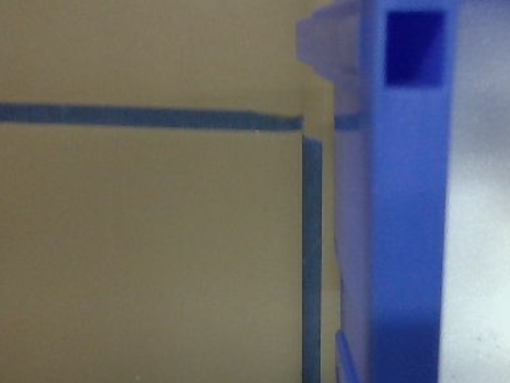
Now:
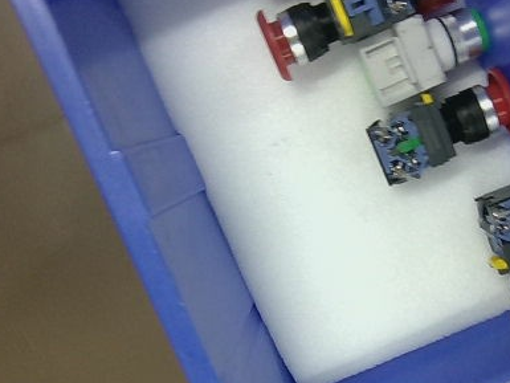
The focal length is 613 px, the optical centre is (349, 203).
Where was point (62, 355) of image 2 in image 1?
out of view
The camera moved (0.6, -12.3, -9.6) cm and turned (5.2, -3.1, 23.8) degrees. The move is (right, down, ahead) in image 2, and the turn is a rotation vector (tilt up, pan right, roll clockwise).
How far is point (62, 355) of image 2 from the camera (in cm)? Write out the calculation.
Match in image 1: out of view, so can't triangulate
Estimated depth ≈ 38.5 cm
